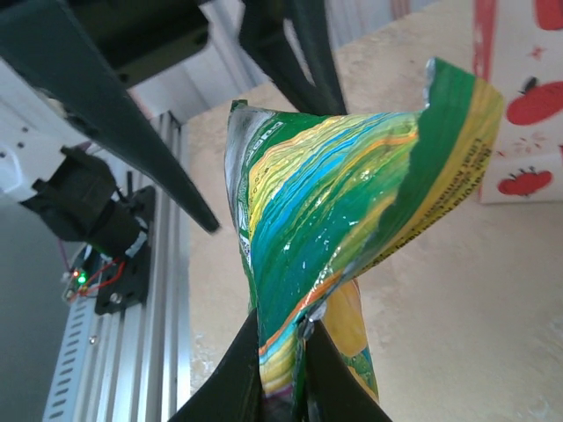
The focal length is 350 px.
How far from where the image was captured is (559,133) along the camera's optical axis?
23.6 centimetres

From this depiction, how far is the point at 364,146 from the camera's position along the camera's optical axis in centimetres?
7.3

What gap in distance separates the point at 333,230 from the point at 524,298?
26.8 cm

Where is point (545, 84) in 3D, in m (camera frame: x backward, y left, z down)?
(-0.209, -0.162, -0.076)

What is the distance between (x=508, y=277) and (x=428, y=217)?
0.259 metres

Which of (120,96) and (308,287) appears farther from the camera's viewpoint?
(120,96)

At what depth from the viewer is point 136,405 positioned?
1.088ft

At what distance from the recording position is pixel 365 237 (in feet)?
0.227

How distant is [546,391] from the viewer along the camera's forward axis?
0.226m

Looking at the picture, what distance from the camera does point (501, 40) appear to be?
0.195m

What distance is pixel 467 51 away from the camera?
0.457m

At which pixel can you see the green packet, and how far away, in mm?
[334, 193], 73 mm

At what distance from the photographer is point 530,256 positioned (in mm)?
279

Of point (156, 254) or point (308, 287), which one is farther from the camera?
point (156, 254)

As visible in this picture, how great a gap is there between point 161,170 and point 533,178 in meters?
0.292

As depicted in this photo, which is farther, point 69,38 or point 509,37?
point 509,37

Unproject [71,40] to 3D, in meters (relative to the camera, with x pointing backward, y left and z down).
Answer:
(-0.092, 0.056, -0.046)

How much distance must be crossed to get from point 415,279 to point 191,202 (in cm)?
24.4
